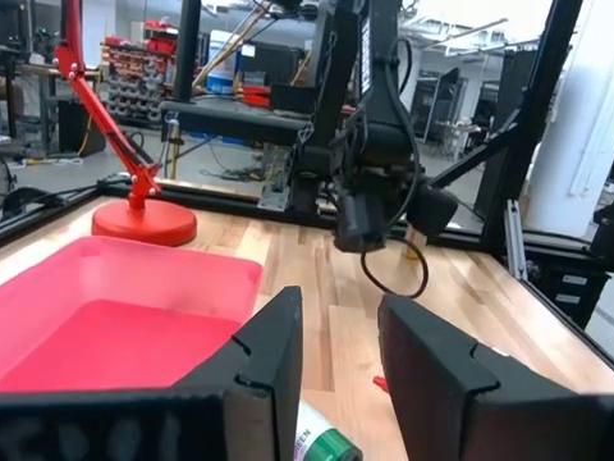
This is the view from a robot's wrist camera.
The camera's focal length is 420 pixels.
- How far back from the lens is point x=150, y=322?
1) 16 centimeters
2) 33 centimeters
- 2
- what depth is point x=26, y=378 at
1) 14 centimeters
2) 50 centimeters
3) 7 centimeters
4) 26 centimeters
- 4
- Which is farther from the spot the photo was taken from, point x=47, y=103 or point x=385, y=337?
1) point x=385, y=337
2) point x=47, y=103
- 2
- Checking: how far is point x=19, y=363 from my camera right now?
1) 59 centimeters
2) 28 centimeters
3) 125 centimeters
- 2
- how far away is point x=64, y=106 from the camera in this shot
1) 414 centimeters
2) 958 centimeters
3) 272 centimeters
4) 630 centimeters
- 3
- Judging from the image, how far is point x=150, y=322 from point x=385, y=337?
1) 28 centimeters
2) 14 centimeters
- 1
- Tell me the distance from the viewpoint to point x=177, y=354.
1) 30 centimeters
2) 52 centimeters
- 1
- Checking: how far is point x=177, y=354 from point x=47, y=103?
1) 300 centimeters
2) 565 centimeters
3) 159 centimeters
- 1
